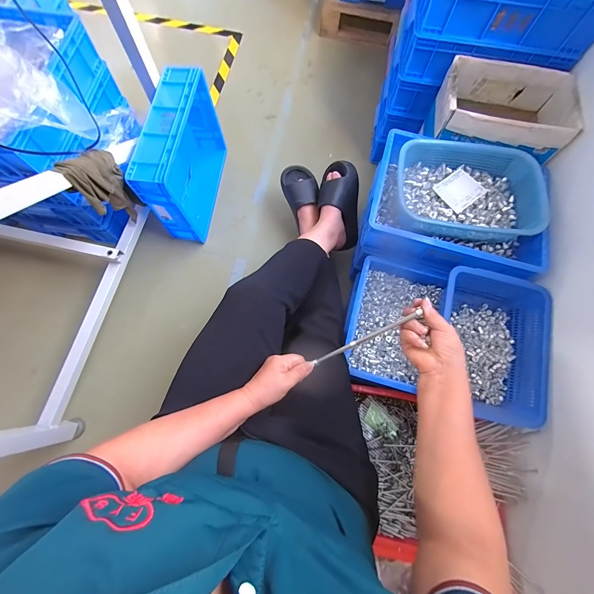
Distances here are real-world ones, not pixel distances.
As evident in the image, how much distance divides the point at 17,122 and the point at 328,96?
1.062 m

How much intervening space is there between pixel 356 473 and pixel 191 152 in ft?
3.513

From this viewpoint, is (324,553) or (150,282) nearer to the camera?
(324,553)

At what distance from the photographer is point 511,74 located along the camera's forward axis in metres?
0.735

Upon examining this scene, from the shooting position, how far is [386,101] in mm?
942

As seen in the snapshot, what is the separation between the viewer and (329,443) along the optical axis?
465mm

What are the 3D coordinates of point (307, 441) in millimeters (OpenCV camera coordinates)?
(17, 237, 466)

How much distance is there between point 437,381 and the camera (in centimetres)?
40.3

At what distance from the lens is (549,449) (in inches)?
22.49

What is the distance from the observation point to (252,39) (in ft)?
4.030

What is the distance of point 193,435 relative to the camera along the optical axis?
39.3 centimetres

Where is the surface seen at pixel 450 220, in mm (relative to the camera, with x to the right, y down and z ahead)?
(372, -186, 695)

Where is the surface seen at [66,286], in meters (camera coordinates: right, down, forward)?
(-0.844, -0.038, 1.047)

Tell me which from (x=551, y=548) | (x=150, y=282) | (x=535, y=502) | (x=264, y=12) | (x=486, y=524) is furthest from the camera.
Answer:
(x=264, y=12)

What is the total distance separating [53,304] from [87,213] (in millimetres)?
524

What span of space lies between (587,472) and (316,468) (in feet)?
1.596

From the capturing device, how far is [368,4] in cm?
119.0

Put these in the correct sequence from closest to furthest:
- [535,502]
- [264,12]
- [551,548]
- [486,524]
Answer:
[486,524] → [551,548] → [535,502] → [264,12]

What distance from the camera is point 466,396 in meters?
0.387

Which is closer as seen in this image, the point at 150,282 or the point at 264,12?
the point at 150,282

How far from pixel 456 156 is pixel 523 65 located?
10.65 inches

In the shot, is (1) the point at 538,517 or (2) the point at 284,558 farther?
(1) the point at 538,517

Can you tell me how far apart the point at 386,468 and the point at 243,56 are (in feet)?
5.120
